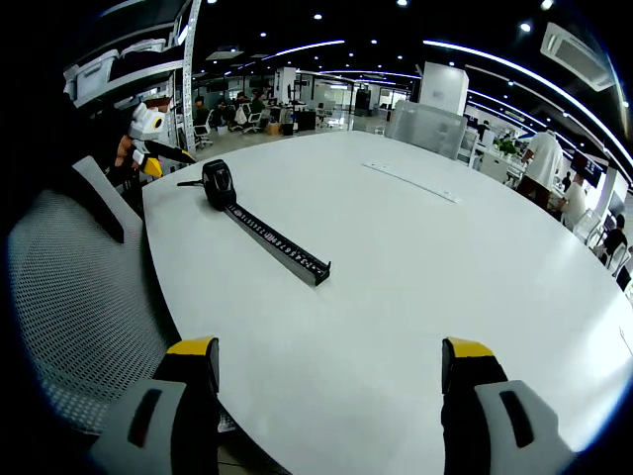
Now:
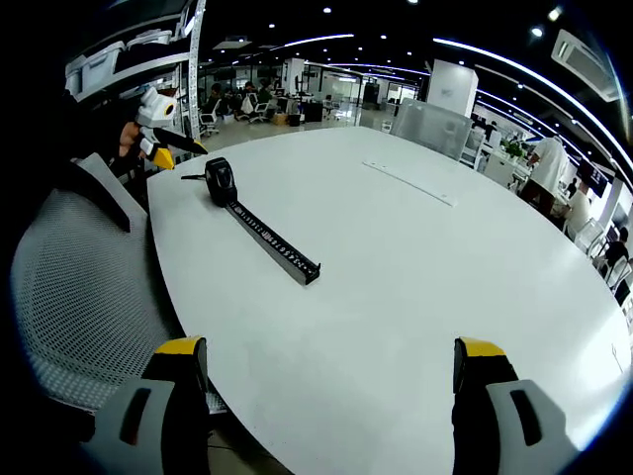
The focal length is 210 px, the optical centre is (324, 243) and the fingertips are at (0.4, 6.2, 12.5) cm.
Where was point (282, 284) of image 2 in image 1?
[289, 286]
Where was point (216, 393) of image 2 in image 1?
[222, 407]
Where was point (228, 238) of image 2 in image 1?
[229, 242]
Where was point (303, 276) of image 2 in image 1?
[312, 277]
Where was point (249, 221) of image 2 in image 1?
[250, 223]
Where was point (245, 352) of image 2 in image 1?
[252, 357]
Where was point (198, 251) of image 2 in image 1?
[197, 256]
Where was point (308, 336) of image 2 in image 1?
[318, 338]
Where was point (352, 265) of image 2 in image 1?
[362, 264]
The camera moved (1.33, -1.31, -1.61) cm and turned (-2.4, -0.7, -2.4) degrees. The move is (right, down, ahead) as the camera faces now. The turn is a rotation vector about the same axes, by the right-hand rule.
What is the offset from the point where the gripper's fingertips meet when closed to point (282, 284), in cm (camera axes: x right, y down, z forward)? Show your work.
Match in image 1: (289, 286)
Lens distortion: small
With the camera's turn undone = (289, 286) rotated by (2.4, 0.7, 2.4) degrees = (290, 275)
Disparity in y = 275 - 284 = -9 px, too small to triangulate
Depth: about 25.8 cm
Right of the camera: about -5.3 cm
Down from the camera: about 5.2 cm
From the fingertips = (right, down, depth) - fingertips = (-5.3, 5.2, 25.8) - (0.4, 6.2, 12.5) = (-5.7, -1.0, 13.3) cm
Between the fingers? no
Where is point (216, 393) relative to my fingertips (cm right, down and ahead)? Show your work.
Match in image 1: (222, 407)
Lens distortion: too large to triangulate
Depth: about 14.8 cm
Right of the camera: about -10.8 cm
Down from the camera: about 14.9 cm
From the fingertips = (right, down, depth) - fingertips = (-10.8, 14.9, 14.8) - (0.4, 6.2, 12.5) = (-11.2, 8.7, 2.3) cm
Between the fingers? no
